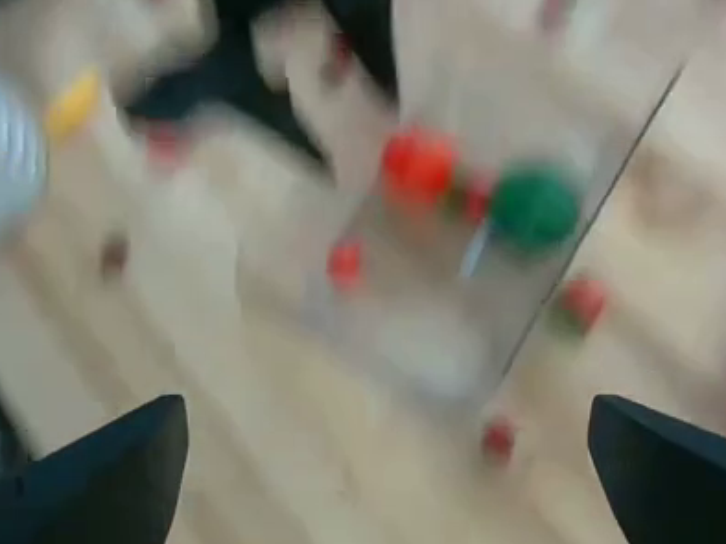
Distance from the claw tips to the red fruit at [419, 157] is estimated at 12.6 inches.
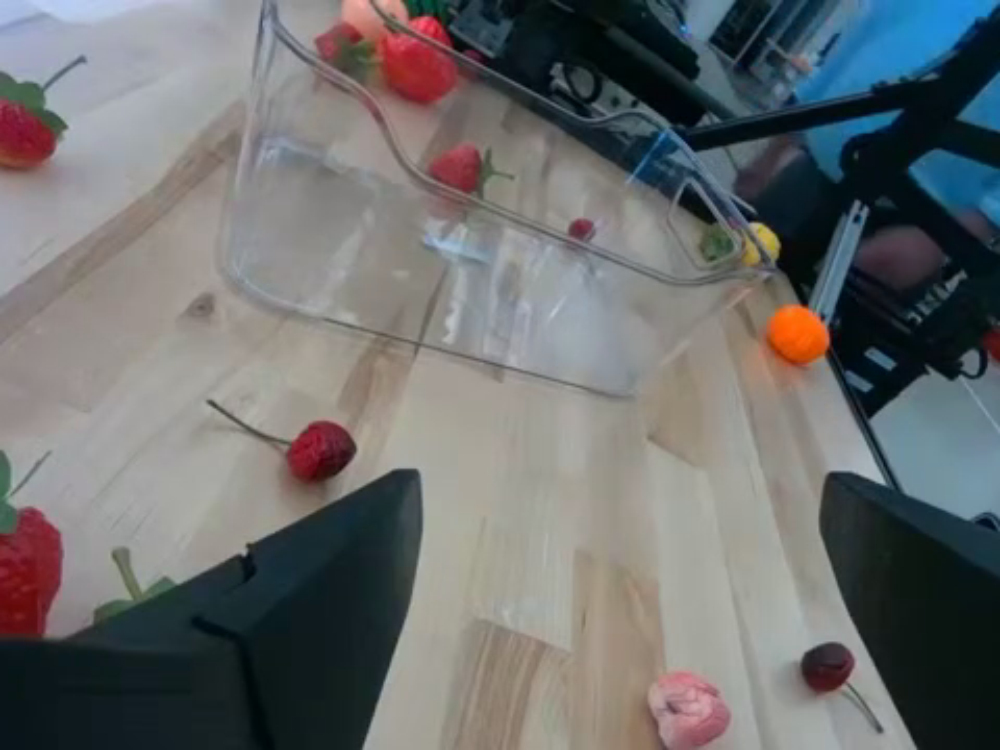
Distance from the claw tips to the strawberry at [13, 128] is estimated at 9.4 inches.
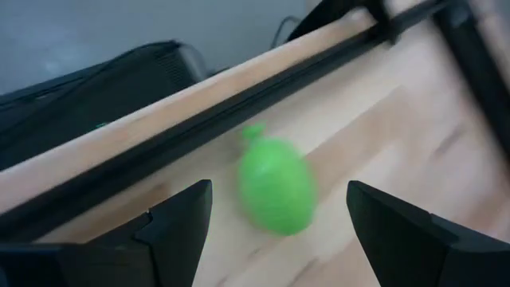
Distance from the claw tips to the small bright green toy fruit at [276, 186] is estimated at 2.1 inches.
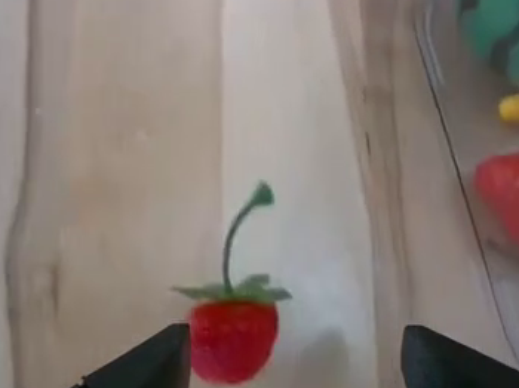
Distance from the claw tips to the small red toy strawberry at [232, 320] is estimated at 0.7 inches.
